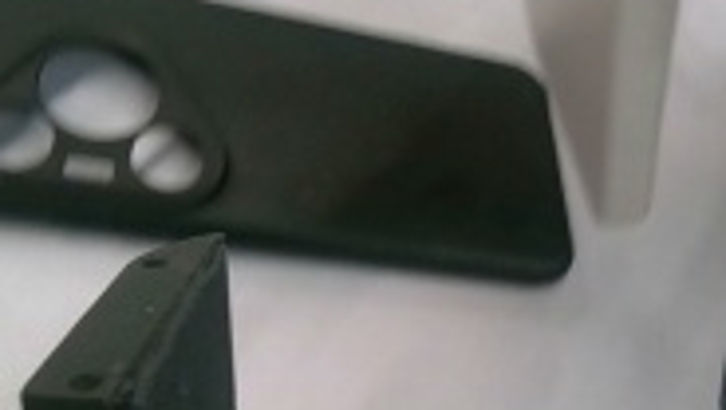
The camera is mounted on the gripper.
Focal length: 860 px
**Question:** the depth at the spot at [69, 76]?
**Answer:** Approx. 22.4 cm

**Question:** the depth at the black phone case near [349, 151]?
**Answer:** Approx. 23.4 cm

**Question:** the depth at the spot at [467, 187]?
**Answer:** Approx. 24.0 cm

